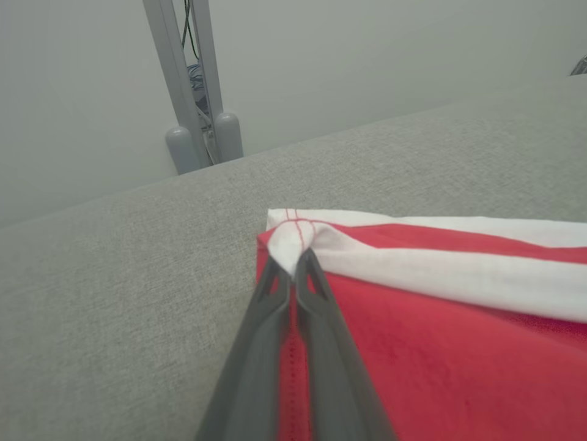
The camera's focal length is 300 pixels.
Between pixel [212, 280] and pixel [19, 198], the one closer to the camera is pixel [212, 280].
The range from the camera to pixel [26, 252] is 171 mm.
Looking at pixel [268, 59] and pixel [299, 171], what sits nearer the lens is pixel [299, 171].
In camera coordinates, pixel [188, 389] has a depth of 124 mm.
